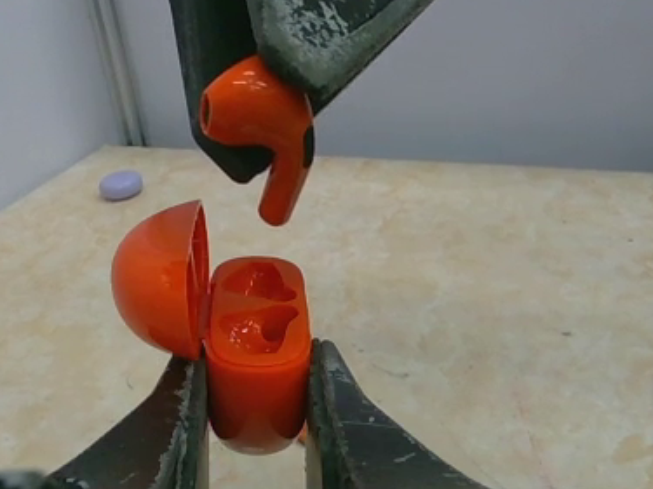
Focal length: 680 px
what is distance of the surface at x=464, y=383 to the camera
17.5 in
the depth at the surface at x=629, y=127?
28.6 in
Calculate the distance from the surface at x=80, y=369 to the surface at x=545, y=44.
21.6 in
What's the z-distance of the surface at x=80, y=369 from the camera?
19.2 in
